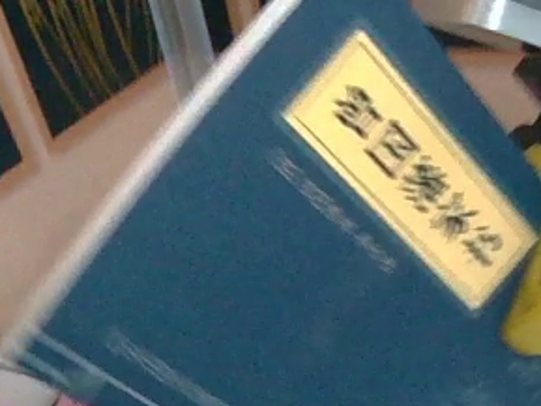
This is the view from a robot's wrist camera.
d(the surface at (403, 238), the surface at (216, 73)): 2.7in
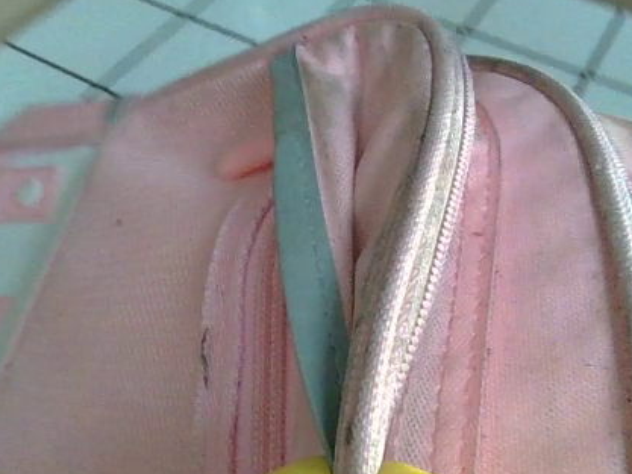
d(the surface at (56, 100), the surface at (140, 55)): 2.8in
